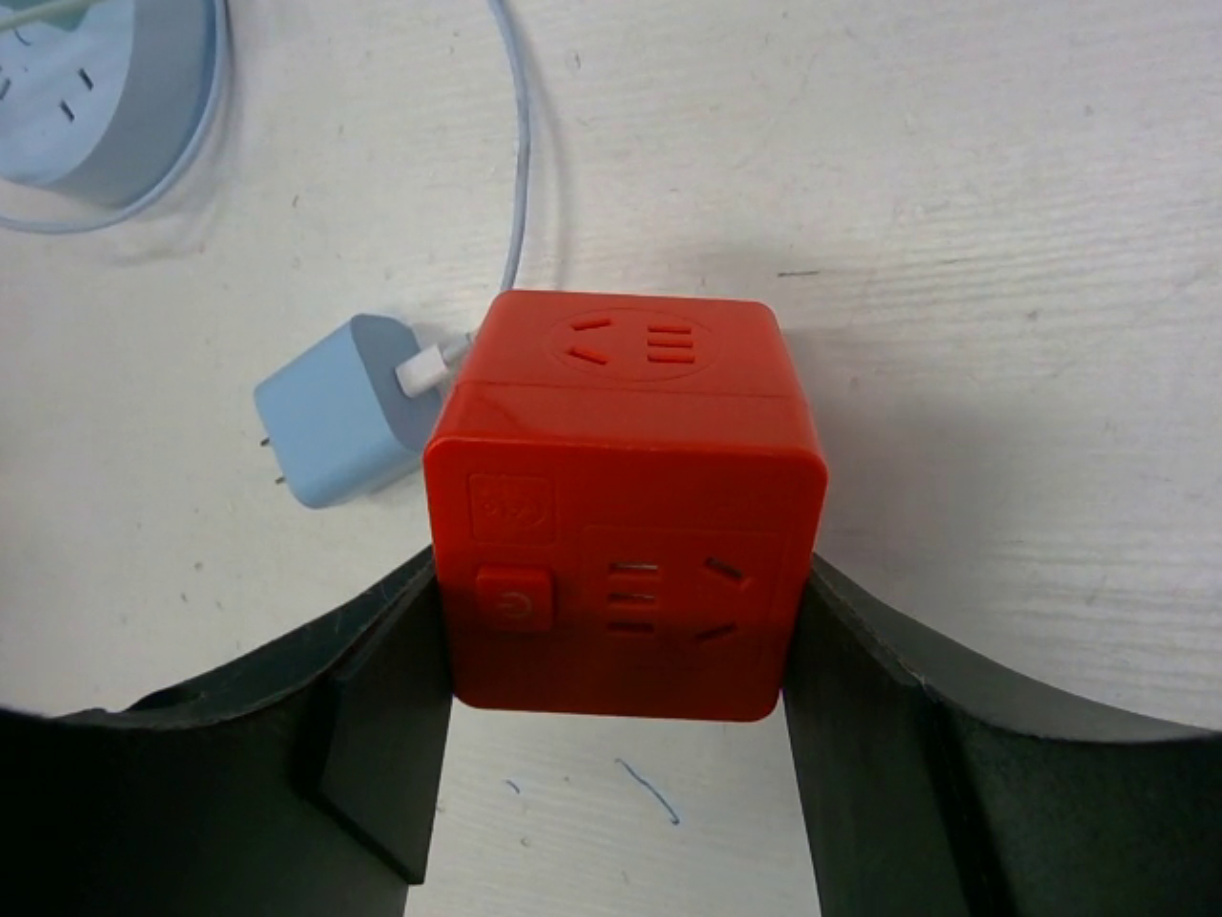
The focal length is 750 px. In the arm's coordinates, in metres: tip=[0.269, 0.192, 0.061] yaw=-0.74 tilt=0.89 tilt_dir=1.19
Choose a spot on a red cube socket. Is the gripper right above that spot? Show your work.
Red cube socket: pixel (621, 440)
Spot straight below the gripper: (619, 560)
Offset right in the image ~ 0.017 m
Offset up in the image ~ 0.025 m
Image right, in the arm's axes = (cos(yaw), sin(yaw)) = (cos(-0.74), sin(-0.74)) = (0.738, -0.674)
Image up, in the arm's axes = (-sin(yaw), cos(yaw)) = (0.674, 0.738)
Move = offset right * image right + offset up * image up = 0.017 * (0.738, -0.674) + 0.025 * (0.674, 0.738) = (0.029, 0.007) m
Target = tip + move = (0.269, 0.192) + (0.029, 0.007) = (0.298, 0.199) m
Length of the move = sqrt(0.029**2 + 0.007**2) = 0.030 m
Lined up (within 0.02 m)? 0.030 >= 0.02, so no
